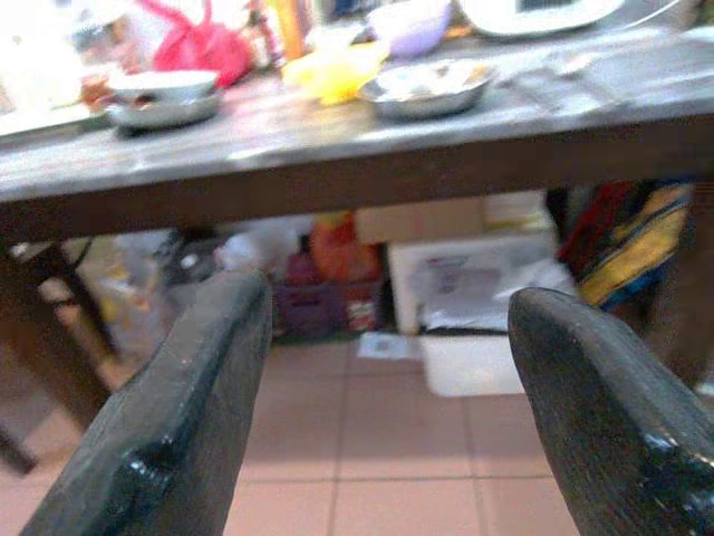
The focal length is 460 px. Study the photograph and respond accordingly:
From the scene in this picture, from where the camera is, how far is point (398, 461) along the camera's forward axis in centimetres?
93.0

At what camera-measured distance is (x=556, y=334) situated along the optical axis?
0.081 metres

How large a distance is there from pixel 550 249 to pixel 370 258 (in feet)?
1.369

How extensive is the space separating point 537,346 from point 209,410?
0.062m

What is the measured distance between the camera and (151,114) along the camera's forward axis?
1.951 feet

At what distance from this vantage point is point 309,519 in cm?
86.3

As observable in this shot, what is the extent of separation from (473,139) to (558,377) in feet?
1.350

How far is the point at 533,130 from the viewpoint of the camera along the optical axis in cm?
44.9

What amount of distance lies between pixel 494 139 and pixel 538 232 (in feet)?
2.065

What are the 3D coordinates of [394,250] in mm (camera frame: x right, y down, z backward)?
(78, -32, -1070)

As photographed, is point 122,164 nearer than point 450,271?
Yes

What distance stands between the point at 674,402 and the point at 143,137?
67.4 centimetres

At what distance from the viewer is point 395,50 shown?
0.774 m

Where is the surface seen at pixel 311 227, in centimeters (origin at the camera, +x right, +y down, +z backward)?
(-12.9, -9.7, -117.9)

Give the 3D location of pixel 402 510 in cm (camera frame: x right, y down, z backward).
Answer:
(7.7, 46.9, -85.3)

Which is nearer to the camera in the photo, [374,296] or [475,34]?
[475,34]

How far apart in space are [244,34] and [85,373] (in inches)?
28.16

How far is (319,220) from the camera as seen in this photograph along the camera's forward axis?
1.146 metres

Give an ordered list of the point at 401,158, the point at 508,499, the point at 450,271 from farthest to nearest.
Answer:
the point at 450,271
the point at 508,499
the point at 401,158

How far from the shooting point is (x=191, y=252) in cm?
115.8

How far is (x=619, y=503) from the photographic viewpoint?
6.3 centimetres

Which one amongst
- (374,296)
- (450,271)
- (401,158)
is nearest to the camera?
(401,158)

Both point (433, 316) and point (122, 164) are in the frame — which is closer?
point (122, 164)
